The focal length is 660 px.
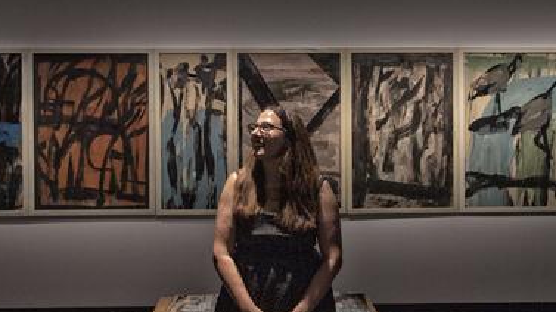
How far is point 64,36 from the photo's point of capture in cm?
528

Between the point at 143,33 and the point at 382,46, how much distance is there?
6.37 ft

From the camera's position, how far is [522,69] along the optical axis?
5374 millimetres

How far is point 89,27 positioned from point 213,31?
39.5 inches

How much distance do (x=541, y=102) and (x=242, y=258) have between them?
11.2 feet

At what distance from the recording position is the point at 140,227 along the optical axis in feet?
17.6

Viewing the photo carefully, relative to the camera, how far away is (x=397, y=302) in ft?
17.9

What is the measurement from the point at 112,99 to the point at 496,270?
343cm

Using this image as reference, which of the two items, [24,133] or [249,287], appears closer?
[249,287]

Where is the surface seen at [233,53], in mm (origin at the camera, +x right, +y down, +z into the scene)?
(-356, -823, 5263)

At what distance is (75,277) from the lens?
5.37m

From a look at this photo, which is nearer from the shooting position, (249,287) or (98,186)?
(249,287)

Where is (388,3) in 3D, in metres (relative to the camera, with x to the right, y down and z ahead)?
(0.90, -1.25, 5.38)

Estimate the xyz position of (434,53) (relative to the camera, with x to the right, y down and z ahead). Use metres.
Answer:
(1.27, -0.83, 5.35)

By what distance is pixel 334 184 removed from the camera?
5.33 m

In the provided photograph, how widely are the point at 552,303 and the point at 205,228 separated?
293cm

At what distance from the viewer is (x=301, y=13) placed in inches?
210

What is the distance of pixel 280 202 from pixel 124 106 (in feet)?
8.69

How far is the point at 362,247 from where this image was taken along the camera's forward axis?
5432mm

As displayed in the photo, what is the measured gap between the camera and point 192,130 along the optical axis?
17.2ft
